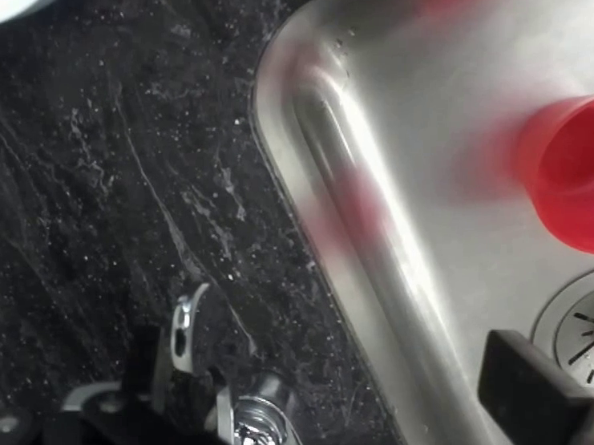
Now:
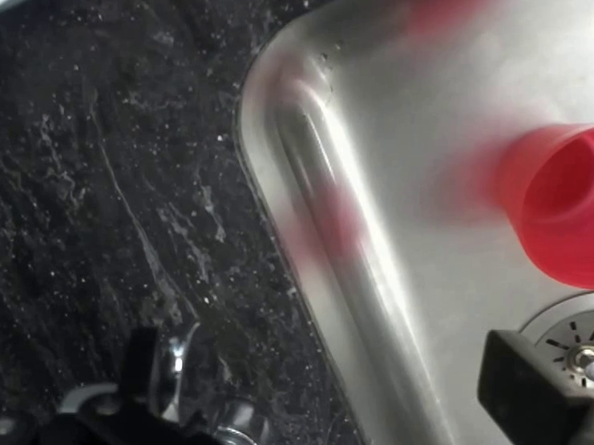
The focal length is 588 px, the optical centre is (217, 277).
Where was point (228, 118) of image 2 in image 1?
[243, 102]
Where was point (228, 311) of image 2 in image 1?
[251, 287]
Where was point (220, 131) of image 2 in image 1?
[237, 115]
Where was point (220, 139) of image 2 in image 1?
[237, 122]
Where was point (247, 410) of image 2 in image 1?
[273, 381]
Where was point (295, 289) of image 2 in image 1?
[314, 263]
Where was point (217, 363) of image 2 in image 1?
[242, 337]
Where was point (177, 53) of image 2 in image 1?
[194, 44]
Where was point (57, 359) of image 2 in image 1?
[93, 339]
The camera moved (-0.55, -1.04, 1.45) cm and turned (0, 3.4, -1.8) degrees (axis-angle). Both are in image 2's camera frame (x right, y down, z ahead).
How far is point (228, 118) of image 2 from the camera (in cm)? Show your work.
In image 1: (243, 102)
Lens distortion: small
With the camera's turn undone = (243, 102) rotated by (0, -3.4, 1.8) degrees = (214, 103)
Disparity in y = 103 - 118 = -15 px
Pixels from centre = 103 - 277 = -174 px
Depth = (focal length × move down - pixels from centre × move ahead) / disparity = (588 × (-1.04) - (-174) × 1.45) / (-15) = (-611.52 - (-252.3)) / (-15) = -359.22 / (-15) = 23.9 cm
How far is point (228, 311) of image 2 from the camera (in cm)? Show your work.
In image 1: (251, 287)
Lens distortion: small
With the camera's turn undone = (251, 287) rotated by (0, -3.4, 1.8) degrees = (216, 287)
Disparity in y = 287 - 311 = -24 px
Pixels from centre = 287 - 277 = 10 px
Depth = (focal length × move down - pixels from centre × move ahead) / disparity = (588 × (-1.04) - 10 × 1.45) / (-24) = (-611.52 - 14.5) / (-24) = -626.02 / (-24) = 26.1 cm
